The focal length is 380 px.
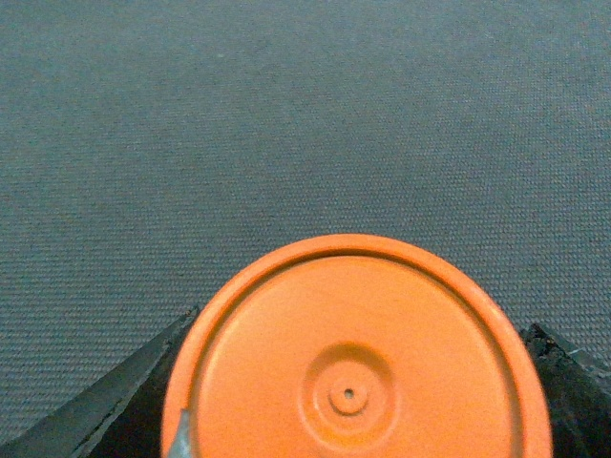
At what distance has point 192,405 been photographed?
64mm

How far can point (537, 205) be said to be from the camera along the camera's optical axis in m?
0.160

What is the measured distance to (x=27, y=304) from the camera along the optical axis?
0.148 meters

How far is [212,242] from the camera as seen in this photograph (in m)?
0.158

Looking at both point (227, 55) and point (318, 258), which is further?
point (227, 55)

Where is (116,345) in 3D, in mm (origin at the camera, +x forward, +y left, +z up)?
(136, 69, -38)

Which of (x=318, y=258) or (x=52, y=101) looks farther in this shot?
(x=52, y=101)

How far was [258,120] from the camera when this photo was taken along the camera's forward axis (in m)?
0.204

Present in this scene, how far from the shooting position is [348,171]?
0.582ft

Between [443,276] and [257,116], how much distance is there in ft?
0.534

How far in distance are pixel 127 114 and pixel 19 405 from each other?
0.154m

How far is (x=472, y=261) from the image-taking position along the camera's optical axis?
0.146m

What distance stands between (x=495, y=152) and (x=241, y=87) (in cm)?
14.4

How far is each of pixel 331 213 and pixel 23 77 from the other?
0.235 meters

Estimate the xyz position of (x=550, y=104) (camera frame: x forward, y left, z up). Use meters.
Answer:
(0.199, -0.124, 0.070)

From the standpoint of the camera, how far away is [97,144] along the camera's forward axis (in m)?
0.202

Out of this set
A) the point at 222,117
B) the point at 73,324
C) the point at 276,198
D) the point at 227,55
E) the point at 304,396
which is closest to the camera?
the point at 304,396

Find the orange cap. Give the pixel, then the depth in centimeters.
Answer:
(354, 364), 6.4 centimeters
